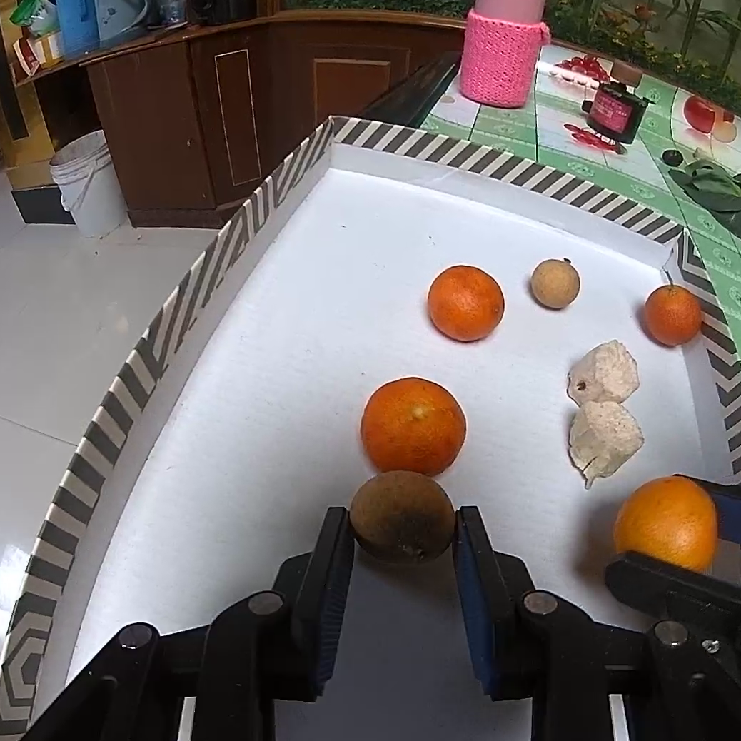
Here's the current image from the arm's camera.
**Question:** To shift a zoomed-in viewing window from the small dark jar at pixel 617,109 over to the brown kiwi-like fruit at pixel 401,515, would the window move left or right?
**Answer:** left

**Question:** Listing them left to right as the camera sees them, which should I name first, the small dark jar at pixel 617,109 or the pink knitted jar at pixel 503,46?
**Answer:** the pink knitted jar

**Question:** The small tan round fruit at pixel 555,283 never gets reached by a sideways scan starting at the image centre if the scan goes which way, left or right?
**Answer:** left

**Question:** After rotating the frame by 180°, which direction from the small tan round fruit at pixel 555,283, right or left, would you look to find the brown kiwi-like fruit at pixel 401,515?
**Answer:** right

